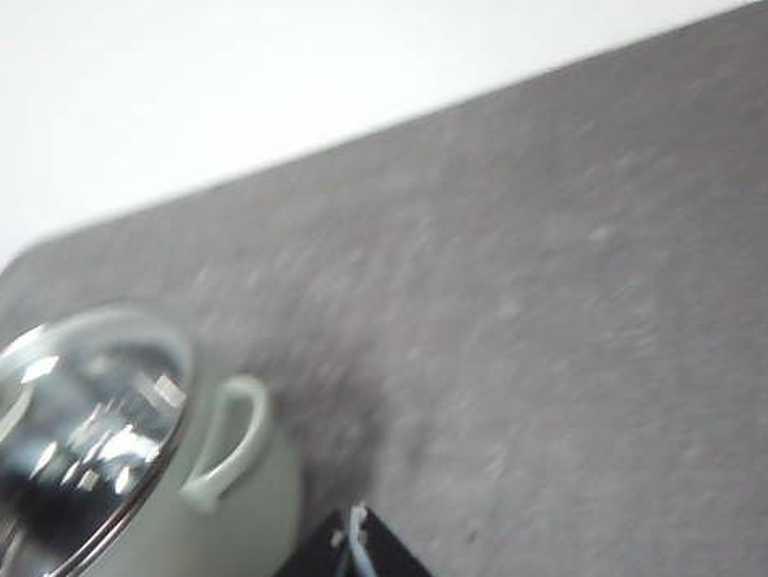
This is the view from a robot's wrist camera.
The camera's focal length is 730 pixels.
**Question:** Does the left half of the photo contain more or less of the pot at x=88, y=503 than the right half?
**Answer:** more

**Question:** Would nudging the camera leftward bring the lid closer to the middle of the view?
**Answer:** yes

**Question:** If you stood in front of the camera, facing it, which way, left or right, would you turn your head to look straight at the lid?
**Answer:** right

